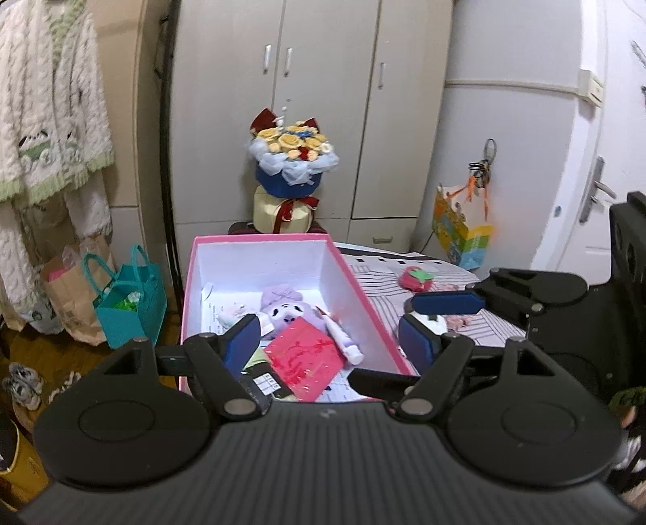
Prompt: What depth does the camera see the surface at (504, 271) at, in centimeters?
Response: That's 20.3 centimeters.

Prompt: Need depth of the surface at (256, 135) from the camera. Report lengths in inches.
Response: I'd estimate 32.0 inches.

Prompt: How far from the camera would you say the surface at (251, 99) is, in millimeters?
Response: Looks like 911 millimeters.

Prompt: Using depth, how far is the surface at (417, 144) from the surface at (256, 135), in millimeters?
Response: It comes to 714 millimeters.

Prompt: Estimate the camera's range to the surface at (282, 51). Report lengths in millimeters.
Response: Its depth is about 855 millimeters.

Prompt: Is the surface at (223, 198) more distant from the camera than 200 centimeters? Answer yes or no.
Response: no

